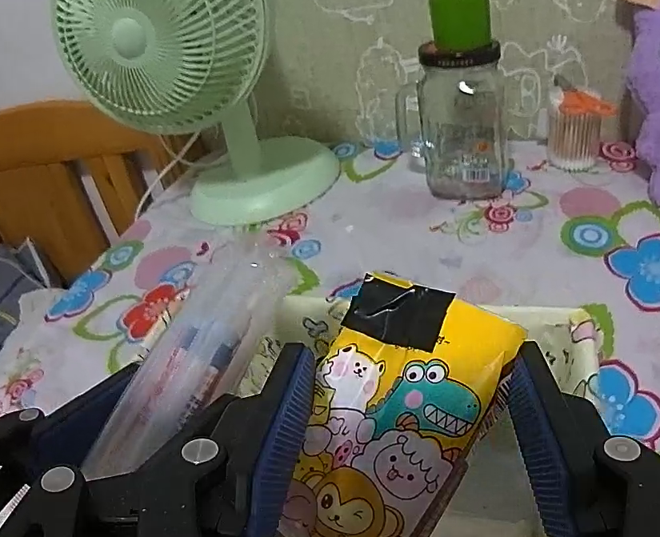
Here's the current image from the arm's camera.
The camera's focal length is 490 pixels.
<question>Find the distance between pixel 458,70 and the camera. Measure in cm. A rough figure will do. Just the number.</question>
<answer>37</answer>
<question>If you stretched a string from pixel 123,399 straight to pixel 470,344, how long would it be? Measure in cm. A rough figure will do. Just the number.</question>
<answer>9</answer>
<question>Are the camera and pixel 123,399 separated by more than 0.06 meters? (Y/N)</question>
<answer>Y</answer>
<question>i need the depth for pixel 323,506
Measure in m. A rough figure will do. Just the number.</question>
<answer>0.11</answer>
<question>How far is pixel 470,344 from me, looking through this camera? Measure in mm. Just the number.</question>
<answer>111</answer>
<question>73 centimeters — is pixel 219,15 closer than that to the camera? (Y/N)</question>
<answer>Y</answer>
